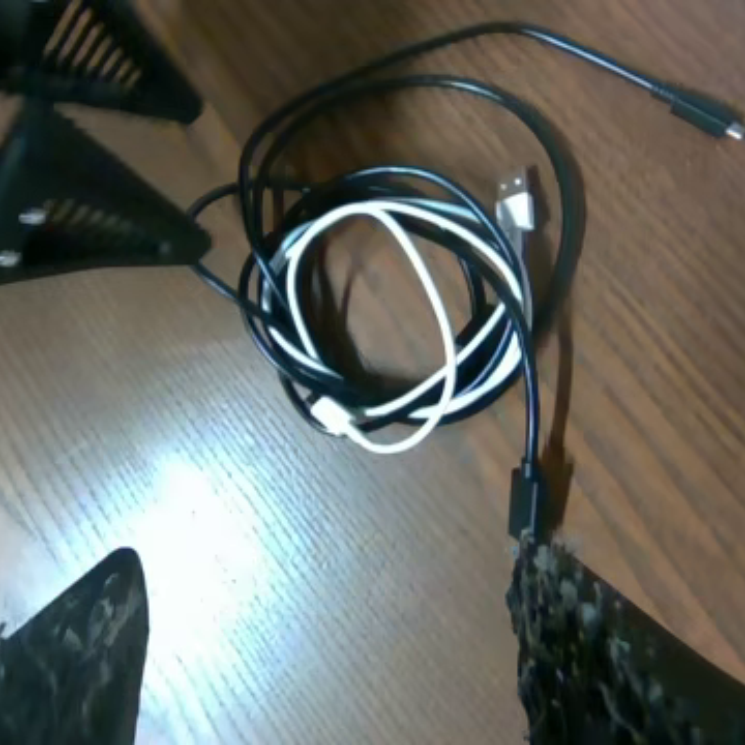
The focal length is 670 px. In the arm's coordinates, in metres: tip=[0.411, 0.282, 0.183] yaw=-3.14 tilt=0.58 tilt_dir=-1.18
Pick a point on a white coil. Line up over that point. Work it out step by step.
White coil: at (385, 448)
Spot straight below the gripper: (424, 500)
Error right in the picture ≈ -0.015 m
Error up in the picture ≈ 0.021 m
Picture right, in the arm's axes = (cos(yaw), sin(yaw)) = (cos(-3.14), sin(-3.14)) = (-1.000, -0.002)
Picture up, in the arm's axes = (-sin(yaw), cos(yaw)) = (0.002, -1.000)
Move = error right × picture right + error up × picture up = -0.015 × (-1.000, -0.002) + 0.021 × (0.002, -1.000) = (0.015, -0.021) m
Goal = tip + move = (0.411, 0.282) + (0.015, -0.021) = (0.426, 0.261) m
Length of the move = √(0.015² + (-0.021)²) = 0.026 m
Already lined up (within 0.02 m)? 0.026 ≥ 0.02, so no
